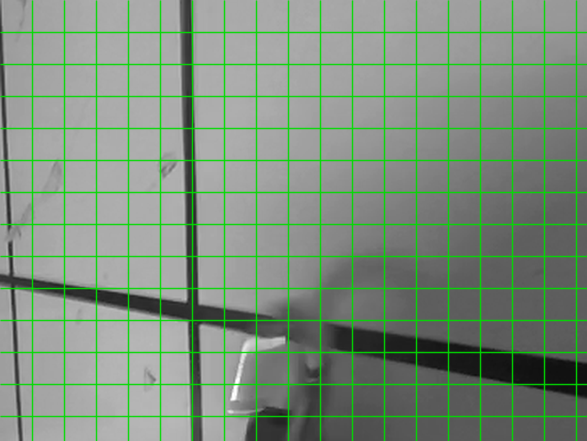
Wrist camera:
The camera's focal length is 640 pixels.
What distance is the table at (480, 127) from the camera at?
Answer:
8.3 centimeters
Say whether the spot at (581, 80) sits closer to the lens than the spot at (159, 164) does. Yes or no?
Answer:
Yes
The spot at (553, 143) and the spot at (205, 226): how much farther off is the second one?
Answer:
4.6 centimeters
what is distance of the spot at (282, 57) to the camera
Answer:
10.8 centimeters
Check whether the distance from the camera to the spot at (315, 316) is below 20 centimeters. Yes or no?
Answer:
Yes
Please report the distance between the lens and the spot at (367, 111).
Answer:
9.6 centimeters
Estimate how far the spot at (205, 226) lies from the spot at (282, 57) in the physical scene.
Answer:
3.5 centimeters
